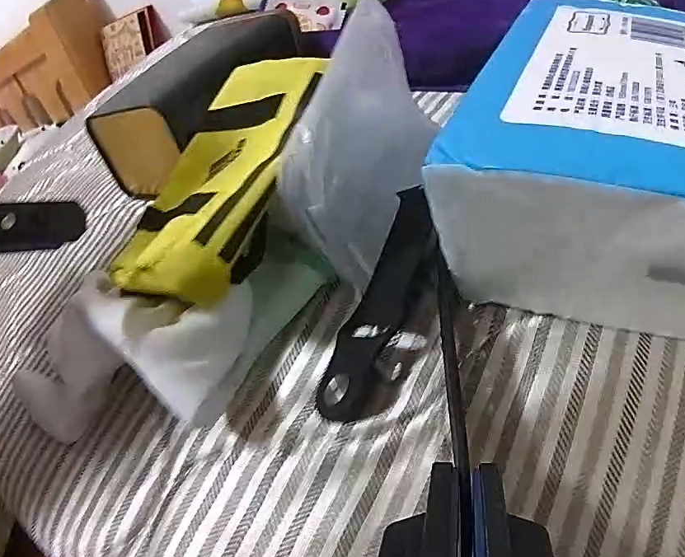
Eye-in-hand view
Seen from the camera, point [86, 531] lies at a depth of sixteen centimetres.
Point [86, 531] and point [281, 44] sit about twenty-seven centimetres from each other.
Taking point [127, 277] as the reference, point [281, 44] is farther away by twelve centimetres.
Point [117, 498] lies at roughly sixteen centimetres from the camera.
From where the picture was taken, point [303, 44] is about thirty centimetres away.
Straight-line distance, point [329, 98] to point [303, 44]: seventeen centimetres.
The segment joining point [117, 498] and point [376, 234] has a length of fourteen centimetres.
